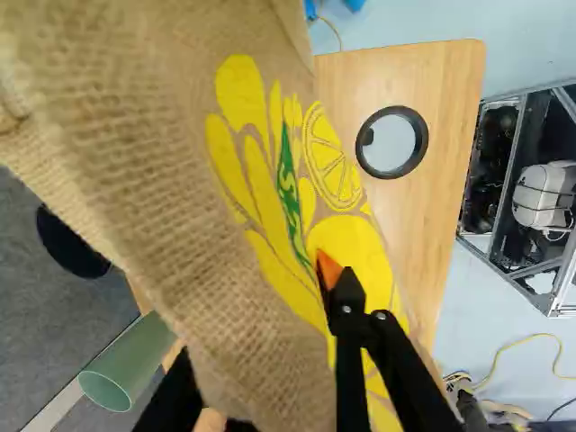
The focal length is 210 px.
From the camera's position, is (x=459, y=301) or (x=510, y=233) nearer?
(x=510, y=233)

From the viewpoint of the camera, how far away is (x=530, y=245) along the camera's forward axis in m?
0.616

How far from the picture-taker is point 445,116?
0.271m

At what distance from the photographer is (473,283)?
1078 mm

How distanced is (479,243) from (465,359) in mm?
747

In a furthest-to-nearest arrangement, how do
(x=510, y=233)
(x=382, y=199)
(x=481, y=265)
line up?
(x=481, y=265) → (x=510, y=233) → (x=382, y=199)

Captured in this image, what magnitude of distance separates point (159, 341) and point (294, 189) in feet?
1.207

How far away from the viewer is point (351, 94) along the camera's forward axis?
0.278 m

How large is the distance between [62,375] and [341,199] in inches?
20.99

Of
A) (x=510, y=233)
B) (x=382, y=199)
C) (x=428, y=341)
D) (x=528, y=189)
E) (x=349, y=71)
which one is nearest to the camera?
(x=349, y=71)

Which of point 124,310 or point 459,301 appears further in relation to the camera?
point 459,301

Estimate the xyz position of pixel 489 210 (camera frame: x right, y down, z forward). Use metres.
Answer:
(0.740, -0.056, 0.811)

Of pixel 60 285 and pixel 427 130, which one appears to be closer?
pixel 427 130

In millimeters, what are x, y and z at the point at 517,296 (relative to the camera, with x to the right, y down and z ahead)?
(1134, 366, 1067)

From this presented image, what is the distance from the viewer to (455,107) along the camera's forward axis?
0.873 ft

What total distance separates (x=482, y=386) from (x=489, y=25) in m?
1.866

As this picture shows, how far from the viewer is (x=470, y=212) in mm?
870

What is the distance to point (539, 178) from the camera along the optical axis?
1.712 feet

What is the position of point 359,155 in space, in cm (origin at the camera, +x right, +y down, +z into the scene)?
(9.0, -9.8, 30.3)

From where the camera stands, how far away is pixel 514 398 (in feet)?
4.175

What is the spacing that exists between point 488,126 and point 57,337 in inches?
50.59

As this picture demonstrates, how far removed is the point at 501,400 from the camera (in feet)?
4.242

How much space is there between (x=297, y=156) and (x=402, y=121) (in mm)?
188
